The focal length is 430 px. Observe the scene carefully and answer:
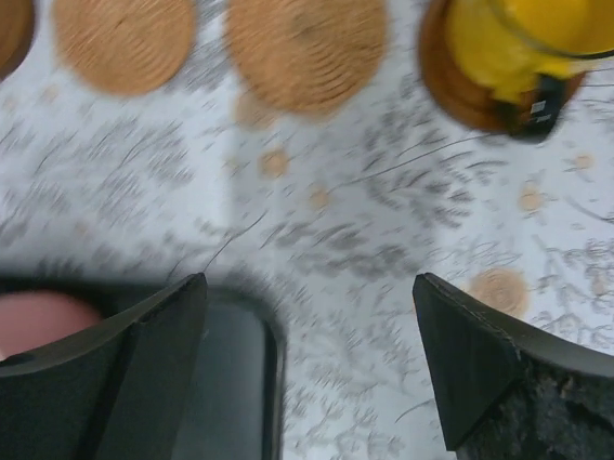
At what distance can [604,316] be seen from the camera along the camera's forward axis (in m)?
0.275

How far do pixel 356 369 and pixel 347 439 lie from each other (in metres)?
0.051

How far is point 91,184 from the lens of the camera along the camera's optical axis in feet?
0.973

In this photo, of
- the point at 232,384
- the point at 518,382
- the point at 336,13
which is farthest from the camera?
the point at 232,384

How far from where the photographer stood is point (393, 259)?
0.930 ft

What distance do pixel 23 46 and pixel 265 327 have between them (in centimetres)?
25.3

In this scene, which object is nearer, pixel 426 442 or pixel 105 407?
pixel 105 407

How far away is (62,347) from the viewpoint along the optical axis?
0.273 ft

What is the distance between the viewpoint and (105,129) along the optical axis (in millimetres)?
293

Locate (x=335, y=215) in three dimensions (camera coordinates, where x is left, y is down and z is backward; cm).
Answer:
(-1.9, -0.9, -28.5)

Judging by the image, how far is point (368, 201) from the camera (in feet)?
0.926

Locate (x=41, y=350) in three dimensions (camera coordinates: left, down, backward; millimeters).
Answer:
(52, 24, -83)

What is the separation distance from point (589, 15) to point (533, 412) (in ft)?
0.859

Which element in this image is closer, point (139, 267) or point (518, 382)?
point (518, 382)

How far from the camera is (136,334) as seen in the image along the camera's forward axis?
0.093 metres

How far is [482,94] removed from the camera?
26.2 cm

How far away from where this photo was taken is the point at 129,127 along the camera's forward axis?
292mm

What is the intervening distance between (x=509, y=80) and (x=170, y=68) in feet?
0.686

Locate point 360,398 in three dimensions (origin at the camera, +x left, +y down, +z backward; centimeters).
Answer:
(-3.7, 11.7, -29.1)

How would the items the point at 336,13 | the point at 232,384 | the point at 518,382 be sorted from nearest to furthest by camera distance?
the point at 518,382 < the point at 336,13 < the point at 232,384

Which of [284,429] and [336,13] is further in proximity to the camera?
[284,429]

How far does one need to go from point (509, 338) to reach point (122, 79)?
11.23 inches
